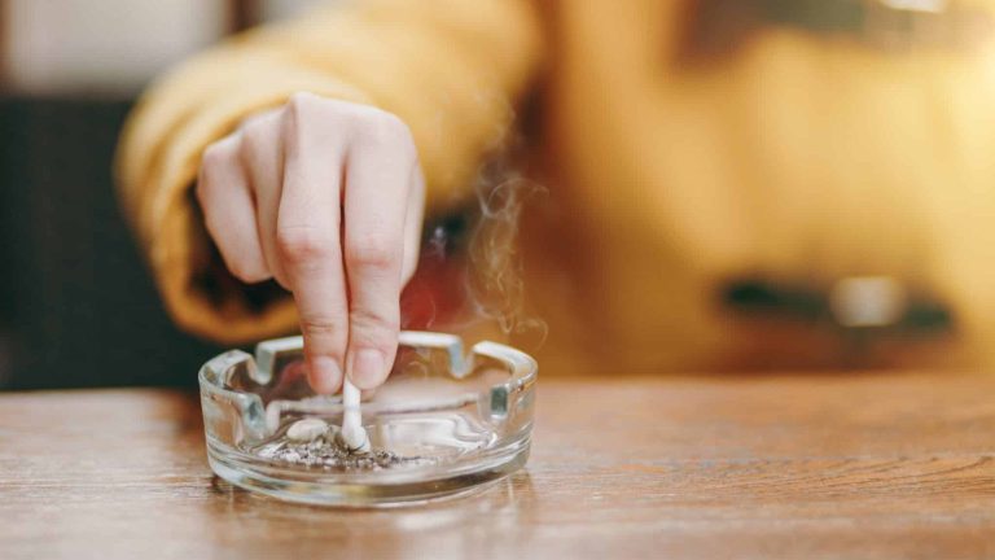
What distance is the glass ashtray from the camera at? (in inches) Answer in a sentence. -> The distance from the camera to the glass ashtray is 19 inches.
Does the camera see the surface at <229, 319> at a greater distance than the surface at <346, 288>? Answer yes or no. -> Yes.
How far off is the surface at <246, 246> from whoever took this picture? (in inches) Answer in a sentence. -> The surface at <246, 246> lies at roughly 21 inches from the camera.
